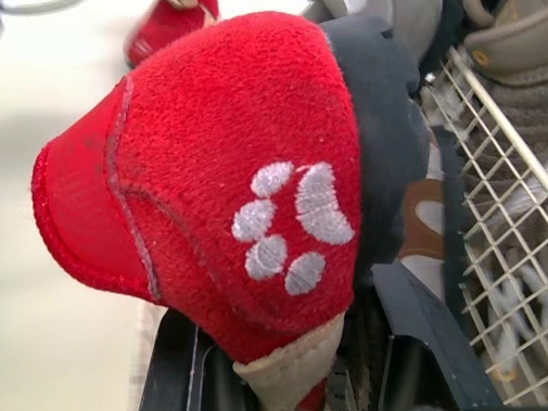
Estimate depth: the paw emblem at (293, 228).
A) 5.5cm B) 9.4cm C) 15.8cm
A
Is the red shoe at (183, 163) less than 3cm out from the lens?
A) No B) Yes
A
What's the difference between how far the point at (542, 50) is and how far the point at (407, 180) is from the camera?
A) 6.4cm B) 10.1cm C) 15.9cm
B
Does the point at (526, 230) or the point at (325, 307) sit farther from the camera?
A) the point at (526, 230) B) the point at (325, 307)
A
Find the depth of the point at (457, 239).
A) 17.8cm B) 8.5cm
A
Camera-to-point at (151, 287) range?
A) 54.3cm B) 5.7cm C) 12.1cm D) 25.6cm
B
